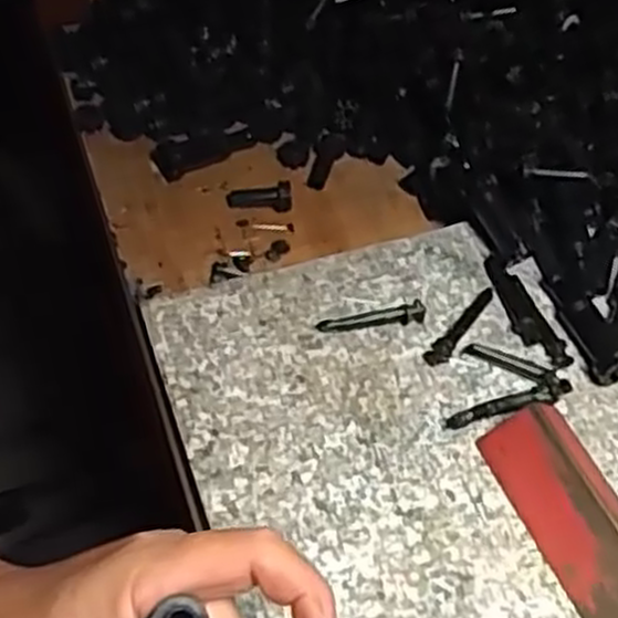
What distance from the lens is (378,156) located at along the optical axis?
22.90 inches

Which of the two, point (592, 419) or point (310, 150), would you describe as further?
point (310, 150)

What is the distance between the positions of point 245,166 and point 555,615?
313 millimetres

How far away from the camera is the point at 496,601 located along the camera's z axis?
1.326 feet

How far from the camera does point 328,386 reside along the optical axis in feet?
1.48

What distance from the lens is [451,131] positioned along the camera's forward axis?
551 millimetres

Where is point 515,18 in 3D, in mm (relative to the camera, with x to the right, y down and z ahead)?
(133, -186, 545)

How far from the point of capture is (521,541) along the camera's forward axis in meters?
0.42

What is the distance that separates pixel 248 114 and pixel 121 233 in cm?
12.3

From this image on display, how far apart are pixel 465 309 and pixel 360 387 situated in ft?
0.27

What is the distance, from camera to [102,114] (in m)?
0.56

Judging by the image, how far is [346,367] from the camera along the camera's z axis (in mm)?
458

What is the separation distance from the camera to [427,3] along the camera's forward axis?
55.1cm

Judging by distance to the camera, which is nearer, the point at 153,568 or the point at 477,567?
the point at 153,568

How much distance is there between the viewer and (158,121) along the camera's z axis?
555 millimetres

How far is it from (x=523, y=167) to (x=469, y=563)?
226 mm

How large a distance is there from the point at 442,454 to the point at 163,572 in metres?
0.19

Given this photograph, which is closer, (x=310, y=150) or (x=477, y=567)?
(x=477, y=567)

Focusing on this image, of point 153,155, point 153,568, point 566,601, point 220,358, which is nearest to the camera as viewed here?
point 153,568

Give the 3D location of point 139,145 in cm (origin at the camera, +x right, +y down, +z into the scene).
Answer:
(-11.1, -10.7, 55.7)

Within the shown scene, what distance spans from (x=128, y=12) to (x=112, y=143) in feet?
0.34

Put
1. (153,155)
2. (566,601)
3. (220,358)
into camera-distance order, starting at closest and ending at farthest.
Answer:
(566,601) → (220,358) → (153,155)

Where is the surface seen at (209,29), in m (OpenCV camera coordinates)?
(-0.067, -0.190, 0.569)
